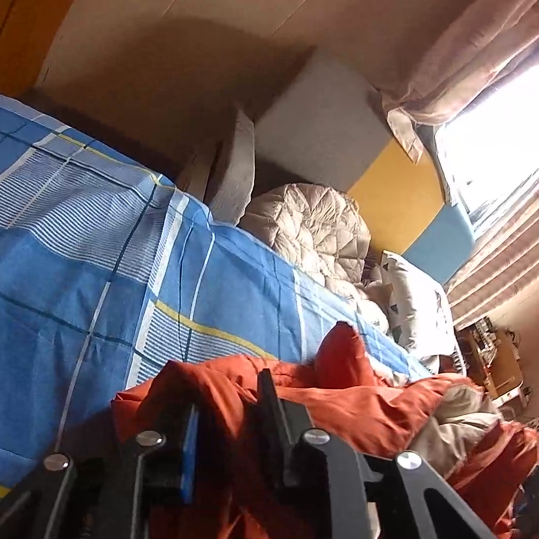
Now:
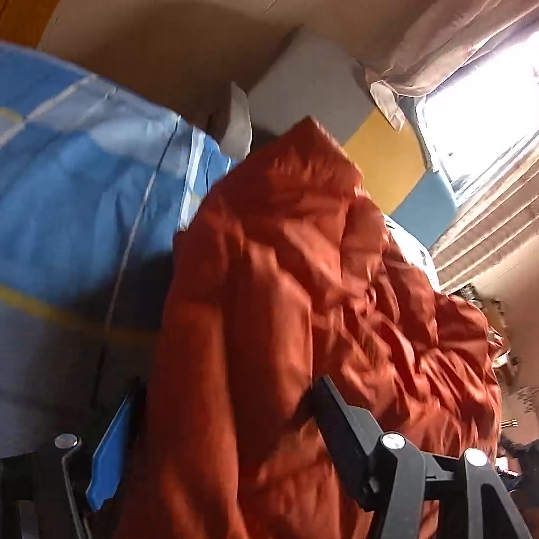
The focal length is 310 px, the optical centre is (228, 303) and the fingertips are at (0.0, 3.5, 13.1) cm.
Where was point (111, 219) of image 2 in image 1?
[50, 363]
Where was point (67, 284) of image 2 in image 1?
[4, 453]
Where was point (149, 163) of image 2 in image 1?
[105, 265]
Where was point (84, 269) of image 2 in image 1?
[21, 433]
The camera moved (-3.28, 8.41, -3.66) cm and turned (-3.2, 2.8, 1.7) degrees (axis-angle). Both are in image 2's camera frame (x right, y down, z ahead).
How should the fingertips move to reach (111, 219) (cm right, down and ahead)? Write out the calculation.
Match in image 1: (50, 363)
Lens distortion: too large to triangulate
Depth ≈ 18.7 cm
Right of the camera ≈ -7.6 cm
Down from the camera ≈ -5.5 cm
Offset = (right, down, depth) - fingertips = (-7.6, -5.5, 18.7) - (0.0, 3.5, 13.1) = (-7.6, -9.0, 5.6) cm
Between the fingers? no
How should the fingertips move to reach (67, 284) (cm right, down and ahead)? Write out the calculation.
Match in image 1: (4, 453)
Lens distortion: too large to triangulate
Depth ≈ 14.7 cm
Right of the camera ≈ -8.5 cm
Down from the camera ≈ -1.0 cm
Offset = (right, down, depth) - fingertips = (-8.5, -1.0, 14.7) - (0.0, 3.5, 13.1) = (-8.5, -4.5, 1.6) cm
Between the fingers? no
